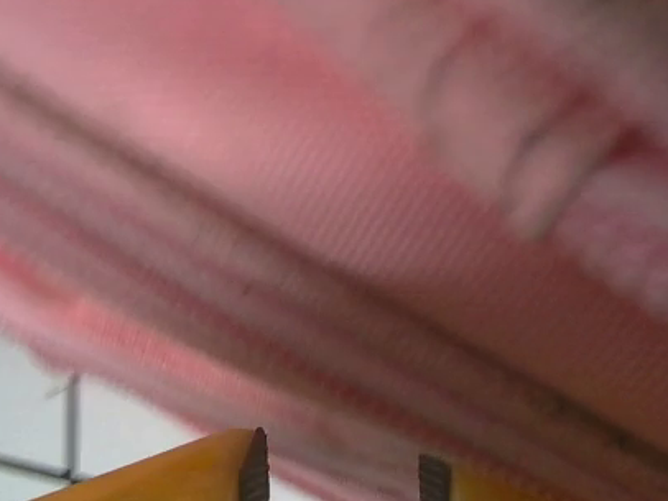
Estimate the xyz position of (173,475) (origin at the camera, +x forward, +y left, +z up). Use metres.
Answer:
(0.078, 0.019, -0.027)

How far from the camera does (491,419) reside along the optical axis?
73mm

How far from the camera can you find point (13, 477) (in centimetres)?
23.8

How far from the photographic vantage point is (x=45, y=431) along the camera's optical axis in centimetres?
23.1

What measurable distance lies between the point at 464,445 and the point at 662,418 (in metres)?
0.021

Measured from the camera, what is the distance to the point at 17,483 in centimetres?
23.8

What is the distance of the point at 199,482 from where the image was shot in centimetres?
7.7

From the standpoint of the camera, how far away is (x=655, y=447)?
0.068 meters

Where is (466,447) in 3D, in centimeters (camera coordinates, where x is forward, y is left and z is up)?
(7.6, -1.5, -2.3)

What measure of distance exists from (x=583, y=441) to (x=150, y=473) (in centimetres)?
5.0

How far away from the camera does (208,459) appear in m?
0.082

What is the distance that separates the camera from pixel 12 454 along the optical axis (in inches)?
9.38

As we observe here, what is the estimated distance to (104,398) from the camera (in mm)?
220

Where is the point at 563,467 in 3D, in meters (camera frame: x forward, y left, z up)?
(0.072, -0.025, -0.024)
